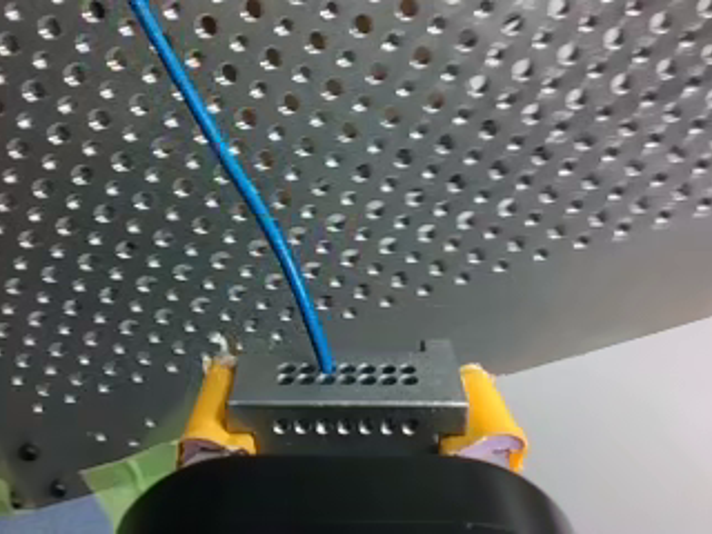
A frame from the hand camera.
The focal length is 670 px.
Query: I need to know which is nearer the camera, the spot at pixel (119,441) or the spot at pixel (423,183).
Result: The spot at pixel (423,183).
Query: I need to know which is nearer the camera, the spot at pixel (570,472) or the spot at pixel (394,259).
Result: The spot at pixel (394,259).
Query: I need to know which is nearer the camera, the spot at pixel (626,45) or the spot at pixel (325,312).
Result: The spot at pixel (626,45).
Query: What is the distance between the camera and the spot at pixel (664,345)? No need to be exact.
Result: 37 centimeters.
